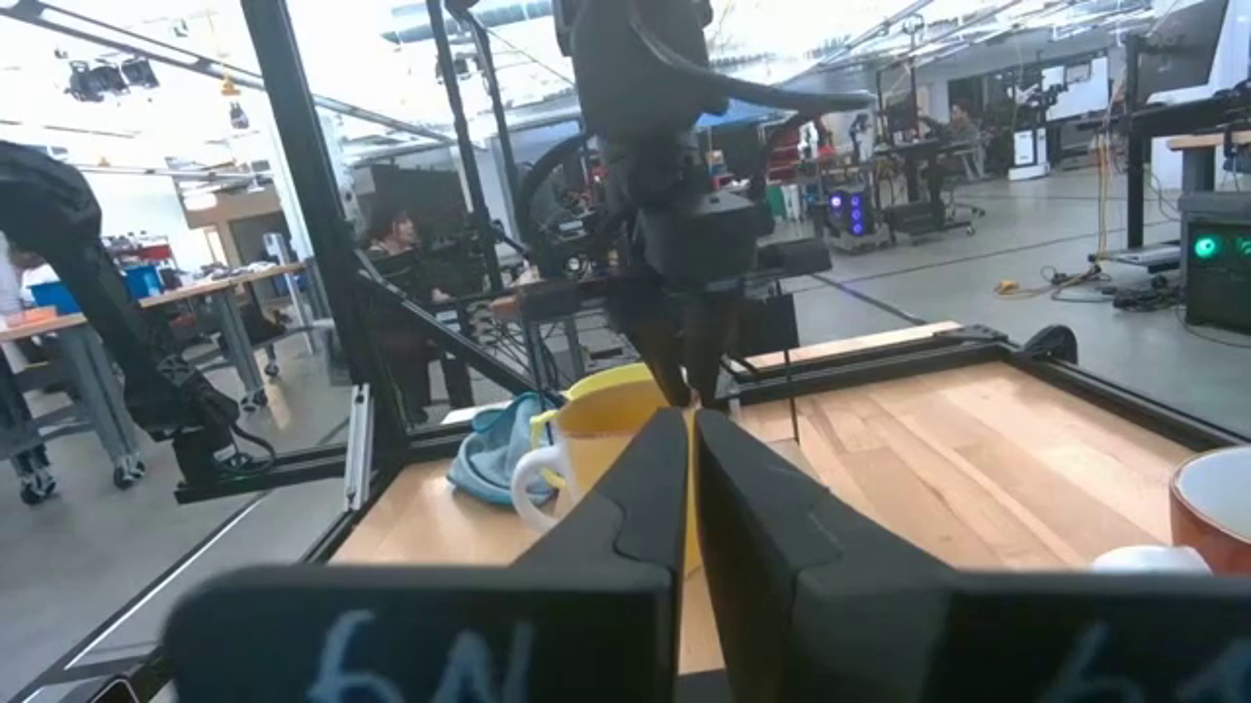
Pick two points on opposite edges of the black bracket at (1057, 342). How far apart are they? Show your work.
Physical size ≈ 5.3 cm
Edge pixels: (1029, 341), (1076, 344)
Size in the image = √((1076 - 1029)² + (344 - 341)²) = 47 px
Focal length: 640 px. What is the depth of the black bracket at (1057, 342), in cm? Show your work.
Distance from the camera = focal length × physical size / size in the image = 640 × 5.3 / 47 = 72.2 cm
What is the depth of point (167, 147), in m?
3.886
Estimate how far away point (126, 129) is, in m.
3.786
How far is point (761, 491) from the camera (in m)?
0.077
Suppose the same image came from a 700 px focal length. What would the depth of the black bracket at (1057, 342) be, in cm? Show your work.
Distance from the camera = focal length × physical size / size in the image = 700 × 5.3 / 47 = 78.9 cm
